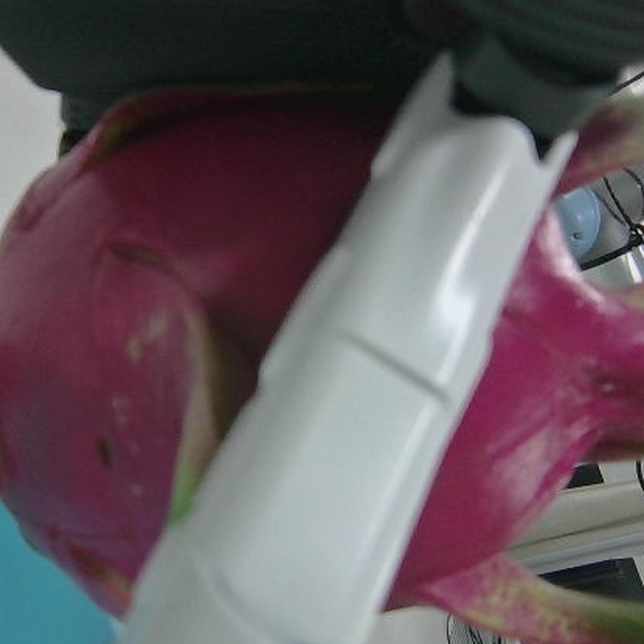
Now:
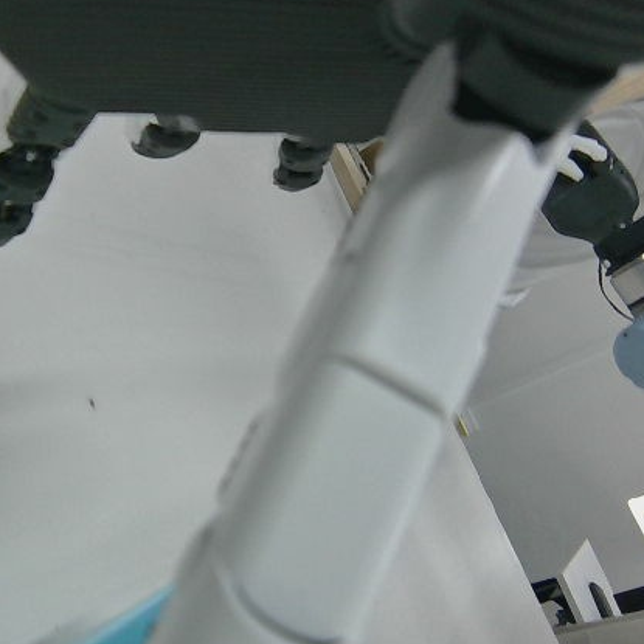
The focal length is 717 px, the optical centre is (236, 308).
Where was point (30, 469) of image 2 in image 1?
out of view
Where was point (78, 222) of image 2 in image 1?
out of view
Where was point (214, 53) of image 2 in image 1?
moved
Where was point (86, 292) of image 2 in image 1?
out of view
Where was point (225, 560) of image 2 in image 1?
moved
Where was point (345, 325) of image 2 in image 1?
moved
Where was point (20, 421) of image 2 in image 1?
out of view
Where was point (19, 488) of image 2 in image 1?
out of view
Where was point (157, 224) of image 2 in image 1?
out of view
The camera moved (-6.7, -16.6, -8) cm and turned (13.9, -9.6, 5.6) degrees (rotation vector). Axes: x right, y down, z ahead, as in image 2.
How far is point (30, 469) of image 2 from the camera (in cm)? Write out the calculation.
In image 1: out of view, so can't triangulate
Estimated depth ~ 36.7 cm
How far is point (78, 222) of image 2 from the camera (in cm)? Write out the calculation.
In image 1: out of view, so can't triangulate
Estimated depth ~ 50.7 cm
